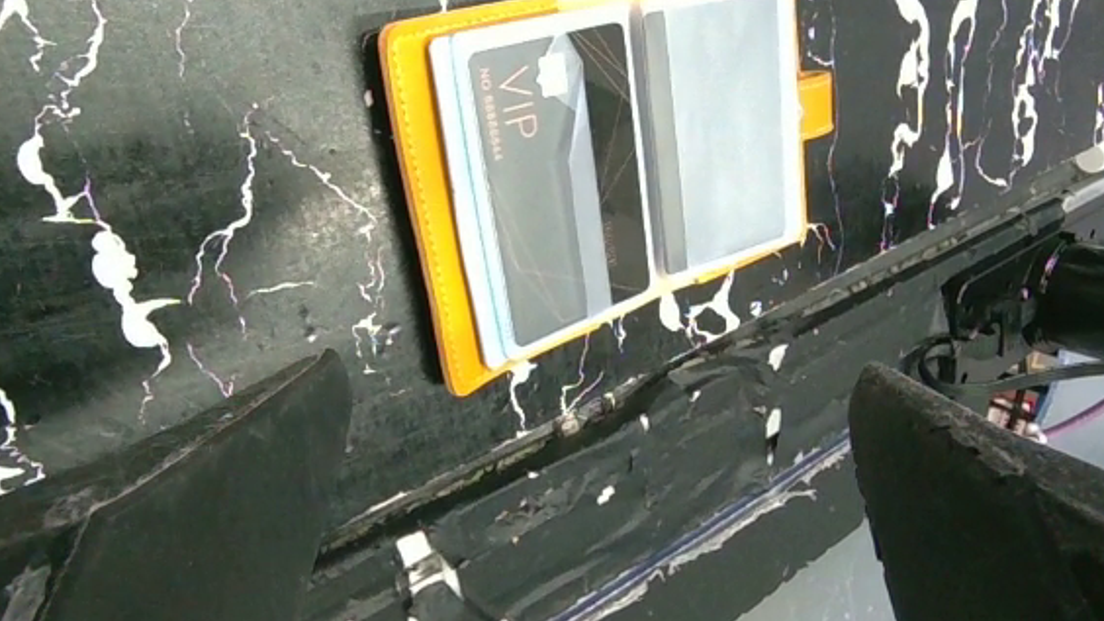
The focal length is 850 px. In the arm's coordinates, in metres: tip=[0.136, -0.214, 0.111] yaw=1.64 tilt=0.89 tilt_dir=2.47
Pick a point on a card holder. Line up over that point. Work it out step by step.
Card holder: at (605, 108)
Where the gripper would land: (356, 264)
Gap right in the image ≈ 0.075 m
Gap up in the image ≈ 0.038 m
Image right, in the arm's axes = (cos(yaw), sin(yaw)) = (cos(1.64), sin(1.64)) = (-0.069, 0.998)
Image up, in the arm's axes = (-sin(yaw), cos(yaw)) = (-0.998, -0.069)
Move = gap right × image right + gap up × image up = 0.075 × (-0.069, 0.998) + 0.038 × (-0.998, -0.069) = (-0.043, 0.072) m
Goal = tip + move = (0.136, -0.214) + (-0.043, 0.072) = (0.093, -0.142) m
Distance to move = √((-0.043)² + 0.072²) = 0.084 m
Lined up before moving (within 0.02 m)? 0.084 ≥ 0.02, so no
